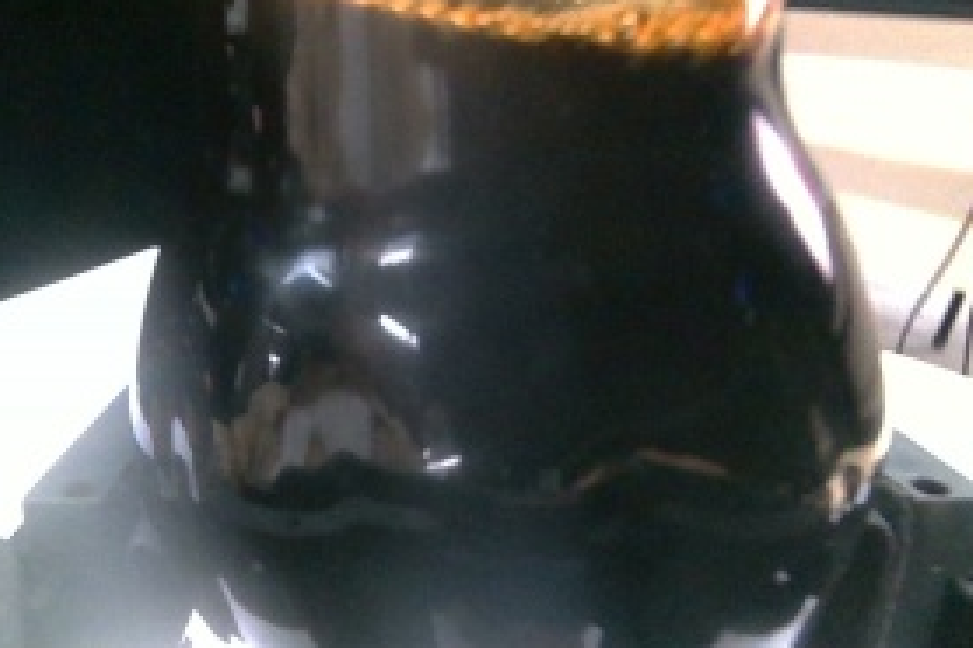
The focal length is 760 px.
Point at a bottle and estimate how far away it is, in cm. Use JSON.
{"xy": [509, 397], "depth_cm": 5.6}
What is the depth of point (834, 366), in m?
0.061
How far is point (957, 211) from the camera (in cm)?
113.5
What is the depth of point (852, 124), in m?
1.157
